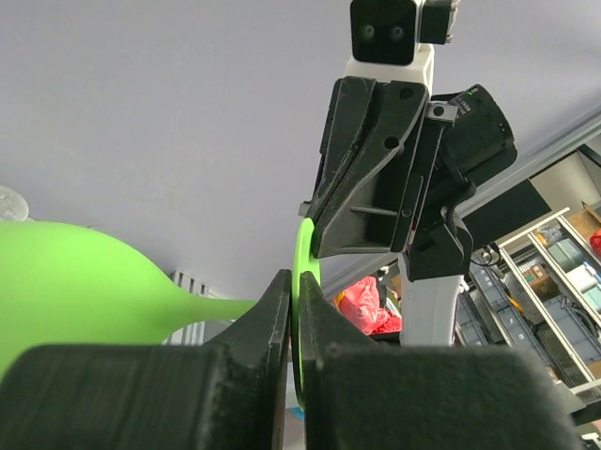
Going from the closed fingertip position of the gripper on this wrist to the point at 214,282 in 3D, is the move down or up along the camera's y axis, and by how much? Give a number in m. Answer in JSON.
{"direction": "down", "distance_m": 0.103}

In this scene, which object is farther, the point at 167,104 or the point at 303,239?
the point at 167,104

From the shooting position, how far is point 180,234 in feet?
2.40

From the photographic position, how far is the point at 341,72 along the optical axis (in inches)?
21.58

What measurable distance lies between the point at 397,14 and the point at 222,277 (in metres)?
0.70

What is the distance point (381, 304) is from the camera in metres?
1.01

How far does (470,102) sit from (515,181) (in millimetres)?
514

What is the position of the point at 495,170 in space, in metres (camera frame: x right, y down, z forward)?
(0.161, -0.050, 0.304)

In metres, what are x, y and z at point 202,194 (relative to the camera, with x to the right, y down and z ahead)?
(-0.185, -0.065, 0.671)

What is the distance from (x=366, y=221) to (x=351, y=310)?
735mm

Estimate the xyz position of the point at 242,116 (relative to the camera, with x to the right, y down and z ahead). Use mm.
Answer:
(-95, -180, 579)

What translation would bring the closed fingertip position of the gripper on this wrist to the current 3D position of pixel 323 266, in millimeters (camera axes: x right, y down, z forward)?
(51, 66, 694)

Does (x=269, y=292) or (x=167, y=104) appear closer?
(x=269, y=292)

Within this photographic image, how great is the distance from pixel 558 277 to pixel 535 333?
57.3 centimetres

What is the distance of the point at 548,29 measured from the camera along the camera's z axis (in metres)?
0.53

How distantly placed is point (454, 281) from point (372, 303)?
2.055 ft

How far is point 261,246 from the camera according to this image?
778mm

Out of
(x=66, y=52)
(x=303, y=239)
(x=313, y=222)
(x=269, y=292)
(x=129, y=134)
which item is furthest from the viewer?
(x=129, y=134)

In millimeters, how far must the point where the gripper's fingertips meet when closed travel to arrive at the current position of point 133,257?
69

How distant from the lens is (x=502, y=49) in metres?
0.55

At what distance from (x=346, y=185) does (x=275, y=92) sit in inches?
16.73

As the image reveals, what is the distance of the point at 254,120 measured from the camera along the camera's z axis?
58.6 cm

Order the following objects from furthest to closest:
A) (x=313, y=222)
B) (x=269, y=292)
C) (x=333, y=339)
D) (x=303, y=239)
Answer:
(x=313, y=222) > (x=303, y=239) > (x=269, y=292) > (x=333, y=339)

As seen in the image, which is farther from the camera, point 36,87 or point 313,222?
point 36,87

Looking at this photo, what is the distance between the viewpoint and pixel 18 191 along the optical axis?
0.62 metres

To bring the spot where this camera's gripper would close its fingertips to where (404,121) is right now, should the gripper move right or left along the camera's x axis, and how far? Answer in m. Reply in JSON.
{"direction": "right", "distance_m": 0.061}

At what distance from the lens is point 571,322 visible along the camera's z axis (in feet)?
10.68
